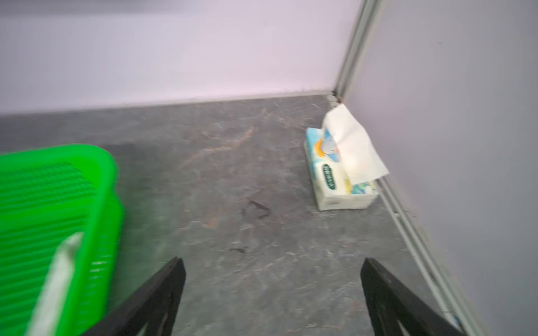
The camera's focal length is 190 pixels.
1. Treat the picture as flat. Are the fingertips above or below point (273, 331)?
above
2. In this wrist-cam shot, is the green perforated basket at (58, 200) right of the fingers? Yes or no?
no
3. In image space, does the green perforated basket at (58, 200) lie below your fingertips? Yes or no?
no
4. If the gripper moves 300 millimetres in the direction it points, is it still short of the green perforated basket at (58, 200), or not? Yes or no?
no
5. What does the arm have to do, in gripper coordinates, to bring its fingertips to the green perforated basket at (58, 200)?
327 millimetres left, 94 millimetres down, 178 millimetres forward
